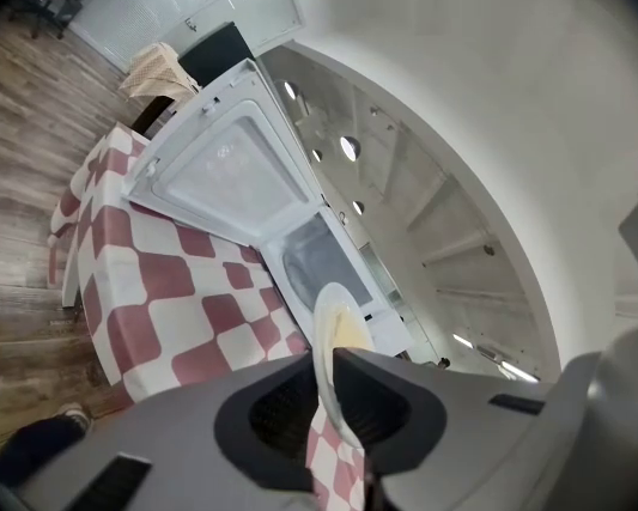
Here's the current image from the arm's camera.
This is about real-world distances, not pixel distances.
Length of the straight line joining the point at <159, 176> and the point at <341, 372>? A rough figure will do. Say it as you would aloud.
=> Thirty-one centimetres
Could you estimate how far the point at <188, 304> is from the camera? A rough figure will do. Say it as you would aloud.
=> Twenty-two centimetres
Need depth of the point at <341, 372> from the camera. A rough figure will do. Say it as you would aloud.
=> Nine centimetres
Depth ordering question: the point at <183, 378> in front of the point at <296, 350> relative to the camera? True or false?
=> True
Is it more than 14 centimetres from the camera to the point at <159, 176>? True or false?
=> True
